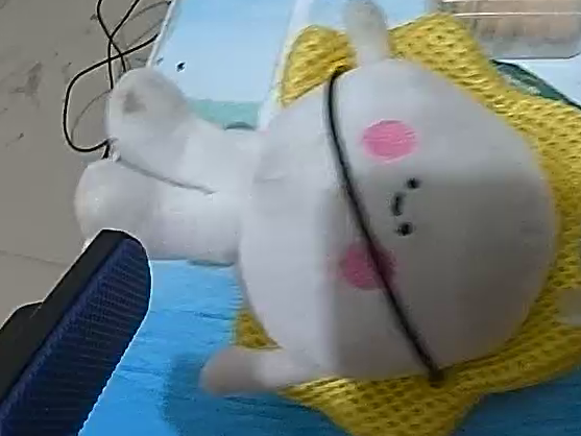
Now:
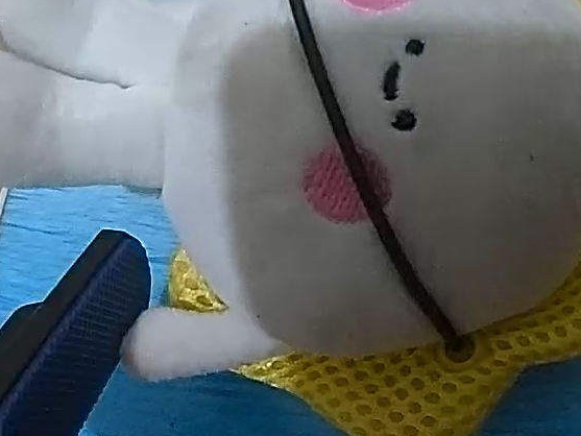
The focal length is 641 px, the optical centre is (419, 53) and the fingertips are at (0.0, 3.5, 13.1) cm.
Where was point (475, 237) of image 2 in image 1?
[450, 305]
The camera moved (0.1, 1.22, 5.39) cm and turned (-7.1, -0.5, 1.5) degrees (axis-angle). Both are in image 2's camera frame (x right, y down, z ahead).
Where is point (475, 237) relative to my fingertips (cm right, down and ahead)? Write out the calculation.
In image 1: (450, 305)
Lens distortion: too large to triangulate
Depth ≈ 9.2 cm
Right of the camera = (x − centre x) × depth / focal length = (475 − 419) × 9.2 / 641 = 0.8 cm
Down from the camera = (y − centre y) × depth / focal length = (237 − 53) × 9.2 / 641 = 2.6 cm
Offset = (right, down, depth) − fingertips = (0.8, 2.6, 9.2) − (0.0, 3.5, 13.1) = (0.8, -0.9, -3.9) cm
Would the fingertips close on that exact spot? maybe
